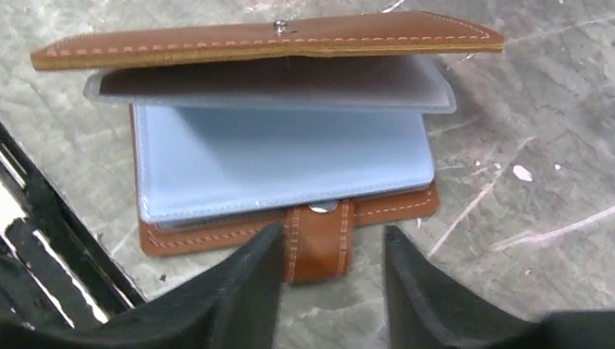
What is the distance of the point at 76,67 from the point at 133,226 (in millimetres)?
81

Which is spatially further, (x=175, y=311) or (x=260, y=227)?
(x=260, y=227)

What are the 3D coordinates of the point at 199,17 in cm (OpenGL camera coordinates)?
(-4.1, 6.0, -18.4)

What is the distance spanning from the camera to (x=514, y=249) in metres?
0.171

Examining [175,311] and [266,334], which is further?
[266,334]

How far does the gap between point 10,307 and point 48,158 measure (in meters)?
0.049

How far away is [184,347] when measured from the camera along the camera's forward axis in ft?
0.210

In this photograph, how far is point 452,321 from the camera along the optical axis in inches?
2.88

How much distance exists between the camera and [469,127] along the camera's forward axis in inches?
7.11

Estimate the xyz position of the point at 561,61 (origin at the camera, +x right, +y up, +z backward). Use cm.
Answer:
(10.7, 4.8, -19.0)

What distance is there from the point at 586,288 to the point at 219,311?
14.9 centimetres

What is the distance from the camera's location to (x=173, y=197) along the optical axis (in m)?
0.152

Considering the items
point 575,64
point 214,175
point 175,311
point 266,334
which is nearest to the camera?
point 175,311

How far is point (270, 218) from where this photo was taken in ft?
0.528

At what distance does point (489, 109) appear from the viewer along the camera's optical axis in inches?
7.20

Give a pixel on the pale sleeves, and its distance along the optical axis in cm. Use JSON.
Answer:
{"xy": [282, 157], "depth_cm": 15.8}

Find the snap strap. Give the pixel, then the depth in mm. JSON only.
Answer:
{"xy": [318, 241], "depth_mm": 158}

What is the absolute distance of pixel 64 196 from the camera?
6.54 inches
